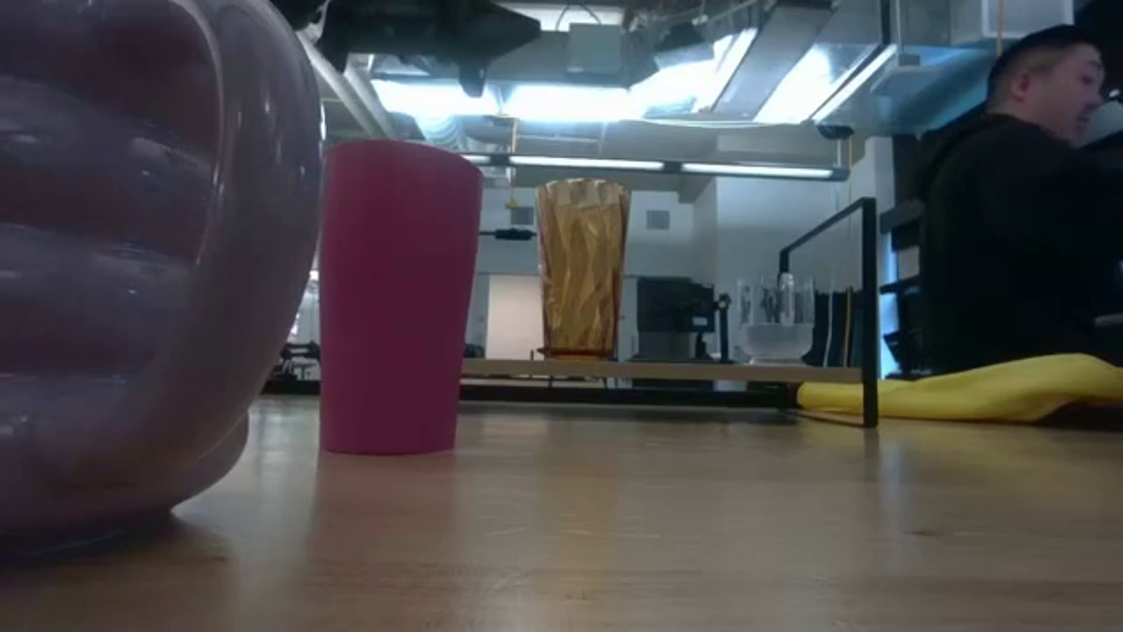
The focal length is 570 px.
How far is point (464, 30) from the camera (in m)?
0.533
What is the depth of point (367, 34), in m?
0.561
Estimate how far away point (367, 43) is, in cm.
56.9
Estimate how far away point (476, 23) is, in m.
0.541
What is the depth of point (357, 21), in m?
0.556
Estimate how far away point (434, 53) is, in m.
0.571
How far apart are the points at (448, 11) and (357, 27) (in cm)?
9.6
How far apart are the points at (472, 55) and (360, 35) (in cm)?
11.1
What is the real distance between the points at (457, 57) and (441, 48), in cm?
2.1
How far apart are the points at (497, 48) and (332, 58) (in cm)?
16.5
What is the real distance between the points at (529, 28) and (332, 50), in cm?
19.7
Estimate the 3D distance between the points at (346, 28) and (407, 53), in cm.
6.0
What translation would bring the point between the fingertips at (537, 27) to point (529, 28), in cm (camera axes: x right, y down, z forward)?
-0.8, 0.6, -0.8
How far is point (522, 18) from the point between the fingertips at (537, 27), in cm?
1.7
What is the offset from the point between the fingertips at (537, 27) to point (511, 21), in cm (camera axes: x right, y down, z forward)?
-2.5, 0.0, -1.0
